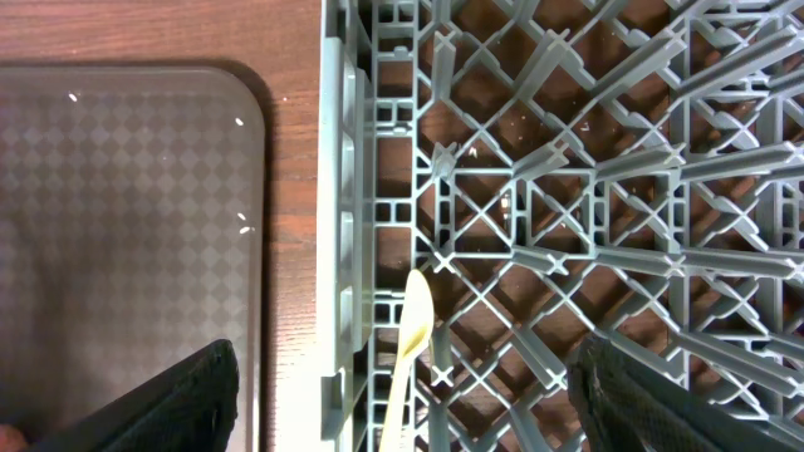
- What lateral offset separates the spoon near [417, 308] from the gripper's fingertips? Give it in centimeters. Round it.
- Right by 1 centimeter.
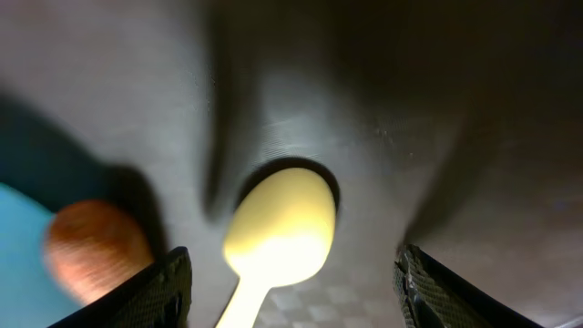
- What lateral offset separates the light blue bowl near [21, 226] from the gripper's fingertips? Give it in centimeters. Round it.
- Left by 9 centimeters.
